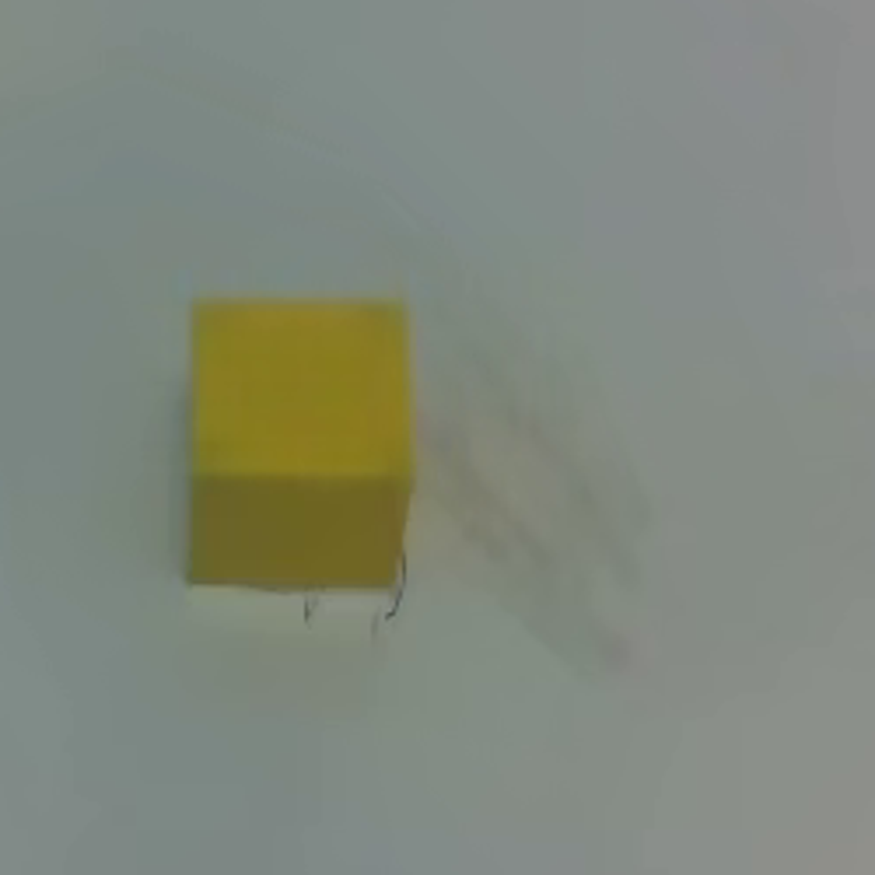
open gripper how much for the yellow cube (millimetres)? 38 mm.
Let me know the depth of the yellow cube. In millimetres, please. 374 mm.
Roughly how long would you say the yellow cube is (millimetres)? 53 mm.
